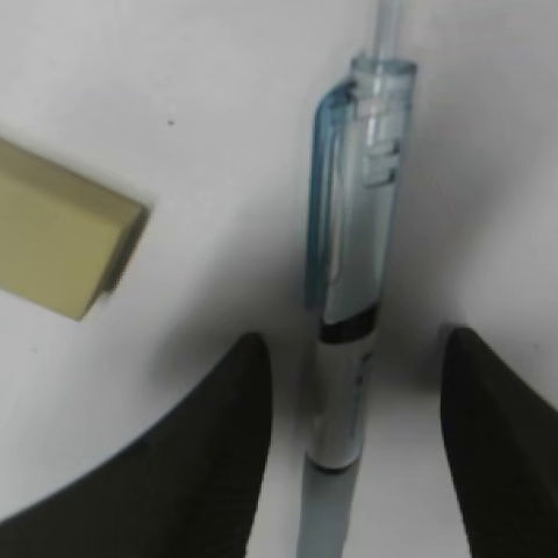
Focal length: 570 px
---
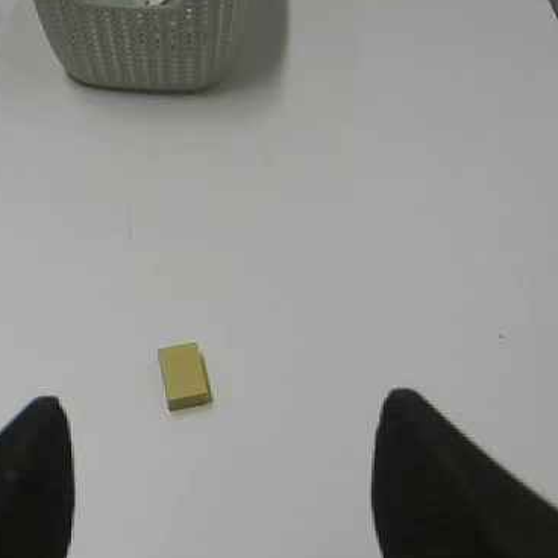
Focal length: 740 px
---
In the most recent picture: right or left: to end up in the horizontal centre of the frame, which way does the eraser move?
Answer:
Right.
